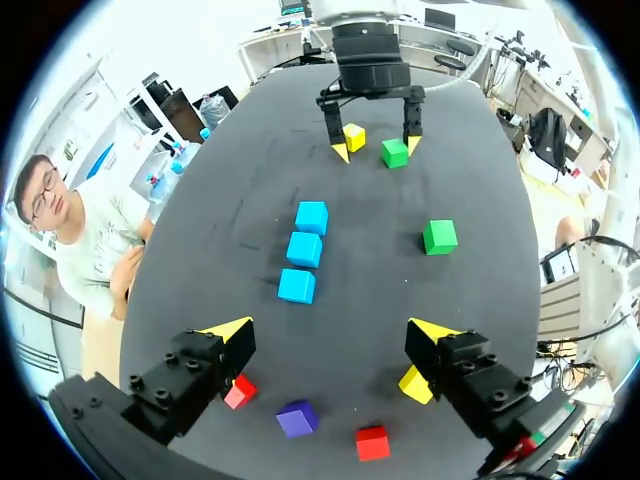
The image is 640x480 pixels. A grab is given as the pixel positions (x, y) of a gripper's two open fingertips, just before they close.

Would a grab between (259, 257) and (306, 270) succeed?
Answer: No

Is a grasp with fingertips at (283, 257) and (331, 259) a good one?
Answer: Yes

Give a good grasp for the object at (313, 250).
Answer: [[284, 245], [334, 257]]

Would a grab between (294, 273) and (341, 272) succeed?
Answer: No

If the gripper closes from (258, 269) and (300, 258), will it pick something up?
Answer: No

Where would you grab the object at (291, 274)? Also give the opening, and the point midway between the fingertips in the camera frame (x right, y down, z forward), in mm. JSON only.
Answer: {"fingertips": [[276, 285], [327, 286]], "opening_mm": 59, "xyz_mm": [-32, 46, 228]}

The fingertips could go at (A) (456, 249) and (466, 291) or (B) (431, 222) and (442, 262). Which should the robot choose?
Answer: B

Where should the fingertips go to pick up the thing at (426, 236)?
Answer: [[411, 241], [460, 240]]

